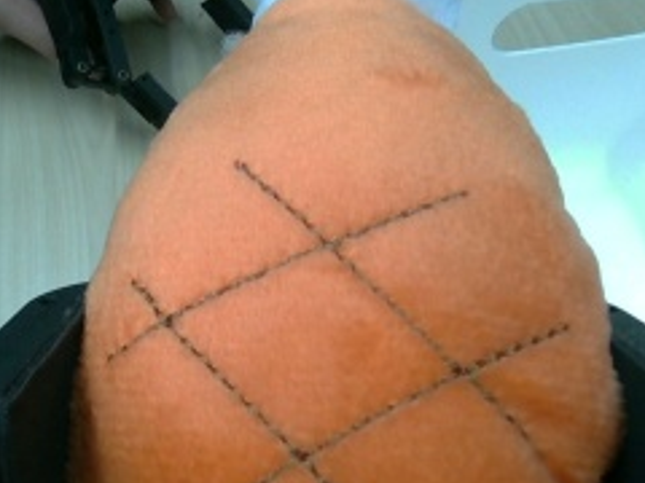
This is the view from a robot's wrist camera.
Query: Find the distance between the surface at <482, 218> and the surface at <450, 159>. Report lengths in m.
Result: 0.008
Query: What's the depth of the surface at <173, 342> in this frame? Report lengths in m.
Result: 0.061
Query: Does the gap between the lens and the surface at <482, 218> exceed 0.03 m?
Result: yes
